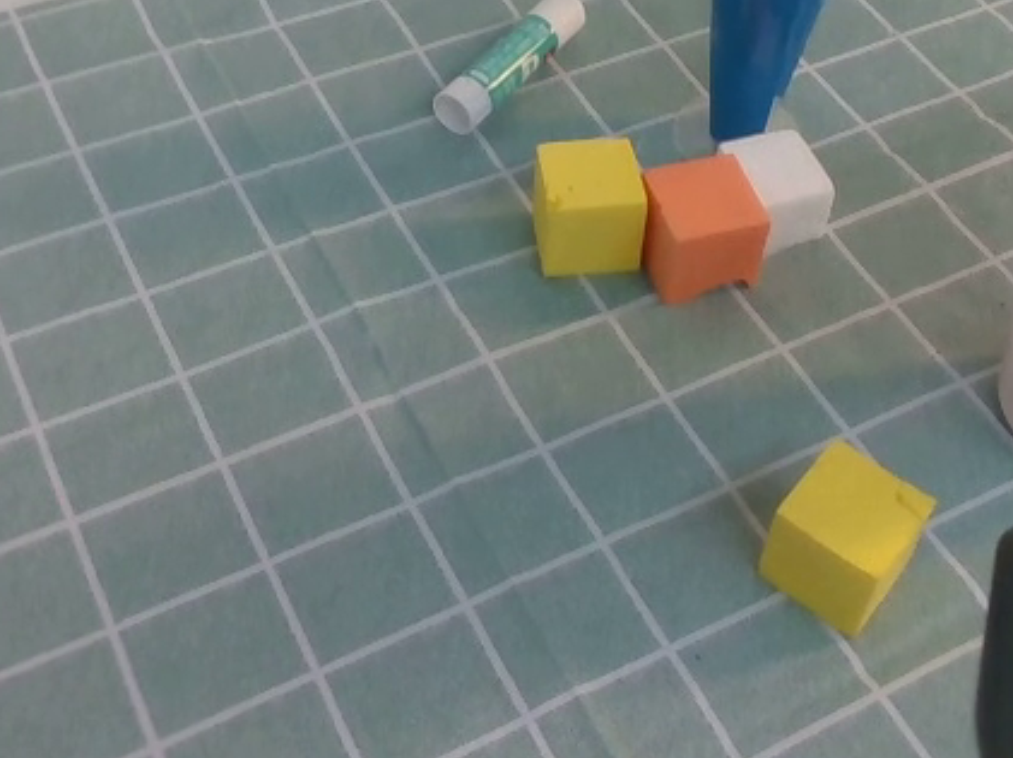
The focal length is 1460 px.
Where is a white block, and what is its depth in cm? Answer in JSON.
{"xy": [783, 172], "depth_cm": 53.4}
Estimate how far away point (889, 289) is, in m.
0.539
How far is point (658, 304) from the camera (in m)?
0.528
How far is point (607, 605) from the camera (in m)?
0.447
